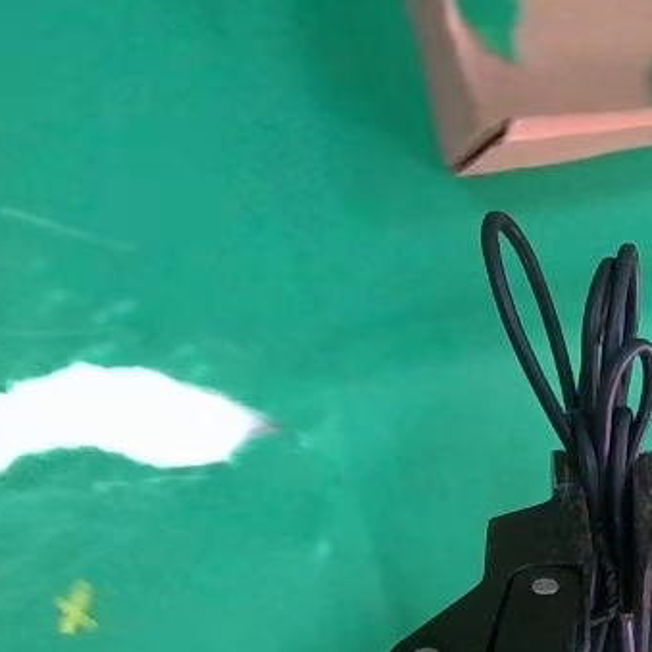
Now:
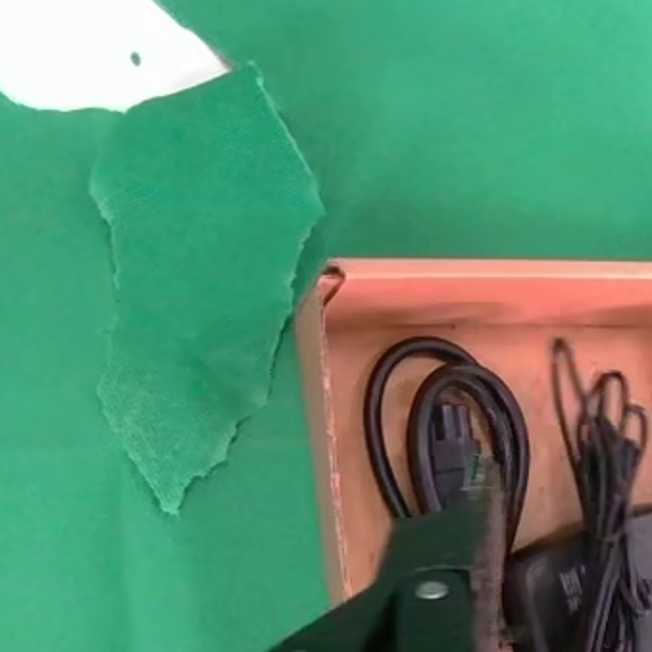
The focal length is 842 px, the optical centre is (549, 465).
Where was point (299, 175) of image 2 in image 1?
out of view
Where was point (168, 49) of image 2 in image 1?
out of view
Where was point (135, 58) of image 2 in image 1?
out of view
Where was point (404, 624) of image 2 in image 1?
on the gripper
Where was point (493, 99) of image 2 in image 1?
out of view
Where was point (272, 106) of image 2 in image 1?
out of view
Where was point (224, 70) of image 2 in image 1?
out of view
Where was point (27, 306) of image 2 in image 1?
out of view
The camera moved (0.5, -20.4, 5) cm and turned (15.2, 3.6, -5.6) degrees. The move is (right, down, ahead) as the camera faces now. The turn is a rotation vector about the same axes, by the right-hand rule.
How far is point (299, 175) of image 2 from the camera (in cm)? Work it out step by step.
Match in image 1: out of view, so can't triangulate
Depth ≈ 29.4 cm
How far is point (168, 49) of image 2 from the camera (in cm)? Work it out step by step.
Match in image 1: out of view, so can't triangulate
Depth ≈ 28.8 cm
